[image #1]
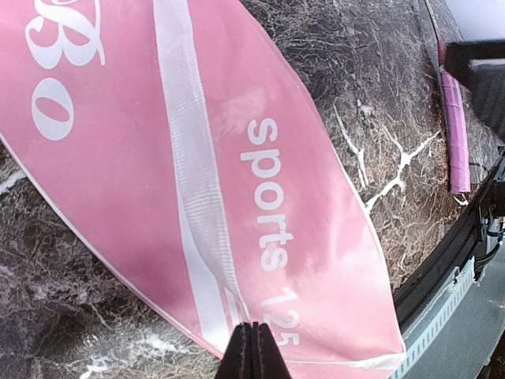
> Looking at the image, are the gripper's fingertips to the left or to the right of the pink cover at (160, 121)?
right
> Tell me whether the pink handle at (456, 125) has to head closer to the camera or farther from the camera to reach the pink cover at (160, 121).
closer
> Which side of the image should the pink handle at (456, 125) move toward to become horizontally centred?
left
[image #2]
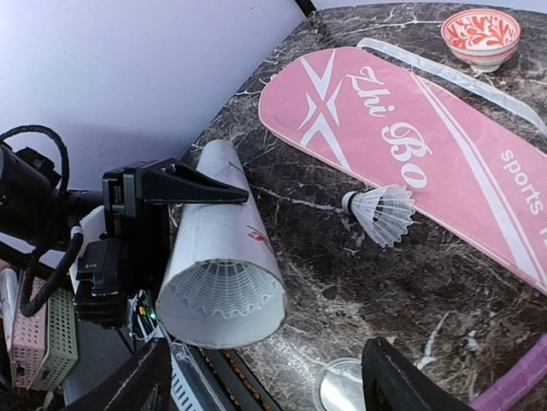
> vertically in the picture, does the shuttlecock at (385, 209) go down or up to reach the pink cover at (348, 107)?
up
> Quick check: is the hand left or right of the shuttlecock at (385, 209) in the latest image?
left
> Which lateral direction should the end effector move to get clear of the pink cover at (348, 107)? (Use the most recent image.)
left
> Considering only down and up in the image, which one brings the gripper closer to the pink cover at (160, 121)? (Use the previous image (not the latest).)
up
